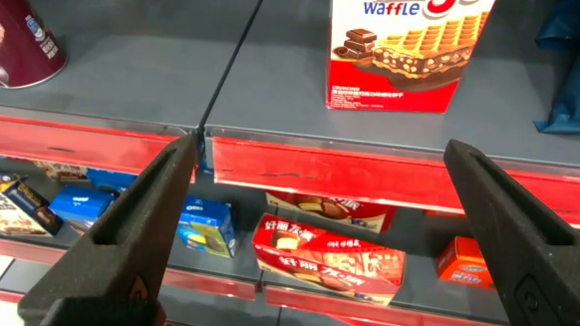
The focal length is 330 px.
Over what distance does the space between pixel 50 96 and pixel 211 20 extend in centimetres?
17.9

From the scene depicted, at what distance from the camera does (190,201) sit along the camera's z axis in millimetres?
545

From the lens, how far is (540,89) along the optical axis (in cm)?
27.3

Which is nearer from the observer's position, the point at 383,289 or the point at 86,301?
the point at 86,301

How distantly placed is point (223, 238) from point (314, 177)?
347 mm

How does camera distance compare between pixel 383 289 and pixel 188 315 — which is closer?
pixel 383 289

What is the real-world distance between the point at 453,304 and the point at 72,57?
64.7 cm

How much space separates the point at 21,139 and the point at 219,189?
41.0cm

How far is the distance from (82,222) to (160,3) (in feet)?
1.337

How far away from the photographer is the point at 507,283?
0.278ft

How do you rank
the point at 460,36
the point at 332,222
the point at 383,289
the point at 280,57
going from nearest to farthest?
the point at 460,36, the point at 280,57, the point at 383,289, the point at 332,222

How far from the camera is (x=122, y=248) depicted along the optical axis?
0.075m

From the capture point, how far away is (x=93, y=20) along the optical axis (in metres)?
0.385

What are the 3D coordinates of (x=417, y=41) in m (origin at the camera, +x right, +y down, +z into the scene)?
(0.086, -0.082, 0.215)

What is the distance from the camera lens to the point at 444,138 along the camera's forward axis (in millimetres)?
248

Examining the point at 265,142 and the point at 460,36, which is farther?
the point at 265,142

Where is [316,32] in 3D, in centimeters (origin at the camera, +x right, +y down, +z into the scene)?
(2.9, -13.9, 34.3)

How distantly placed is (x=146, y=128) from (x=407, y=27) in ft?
0.713

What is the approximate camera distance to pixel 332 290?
1.848 feet

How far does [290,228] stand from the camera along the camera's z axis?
0.526 m

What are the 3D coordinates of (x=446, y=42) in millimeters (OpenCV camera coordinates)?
(106, -81, 213)

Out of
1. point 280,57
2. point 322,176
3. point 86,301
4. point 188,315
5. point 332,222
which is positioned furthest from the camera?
point 188,315

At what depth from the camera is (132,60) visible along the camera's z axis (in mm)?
334
